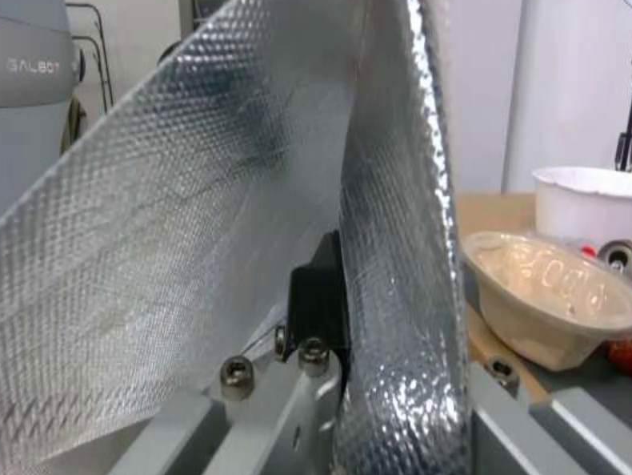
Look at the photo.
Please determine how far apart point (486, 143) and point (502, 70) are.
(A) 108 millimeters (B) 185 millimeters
B

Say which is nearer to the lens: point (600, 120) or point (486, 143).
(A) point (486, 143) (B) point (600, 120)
B

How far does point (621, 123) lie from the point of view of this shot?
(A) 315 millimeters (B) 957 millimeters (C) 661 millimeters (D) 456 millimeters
B

